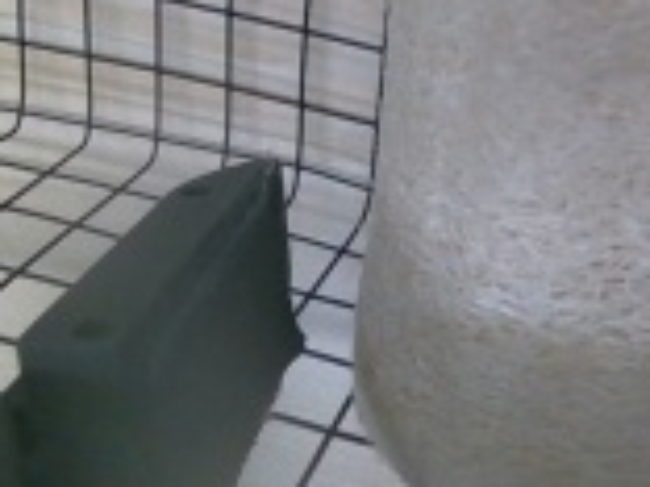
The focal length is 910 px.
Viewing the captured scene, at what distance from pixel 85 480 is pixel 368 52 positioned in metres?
0.095

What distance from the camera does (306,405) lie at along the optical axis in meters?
0.185

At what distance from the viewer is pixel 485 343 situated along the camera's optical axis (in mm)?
76

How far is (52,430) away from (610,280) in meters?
0.042

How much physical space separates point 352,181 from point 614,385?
9.2 cm

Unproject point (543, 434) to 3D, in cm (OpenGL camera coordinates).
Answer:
(1.8, -1.6, -7.6)

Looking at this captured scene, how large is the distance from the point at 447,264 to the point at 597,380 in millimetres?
16

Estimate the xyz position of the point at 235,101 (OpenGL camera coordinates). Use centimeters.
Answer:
(-1.5, 2.5, -16.3)

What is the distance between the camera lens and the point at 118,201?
0.597 feet

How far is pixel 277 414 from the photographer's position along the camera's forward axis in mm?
180

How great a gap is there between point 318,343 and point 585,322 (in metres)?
0.109

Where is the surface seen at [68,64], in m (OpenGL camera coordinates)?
(-0.045, 0.033, -0.174)

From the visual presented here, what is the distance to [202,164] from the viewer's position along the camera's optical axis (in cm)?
17.2

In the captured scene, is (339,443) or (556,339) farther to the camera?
(339,443)

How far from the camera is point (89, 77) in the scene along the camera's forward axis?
0.173 metres

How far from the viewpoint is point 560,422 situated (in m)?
0.075

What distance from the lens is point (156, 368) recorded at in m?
0.072

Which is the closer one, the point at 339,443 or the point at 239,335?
the point at 239,335

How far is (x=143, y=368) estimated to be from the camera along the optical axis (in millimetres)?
71
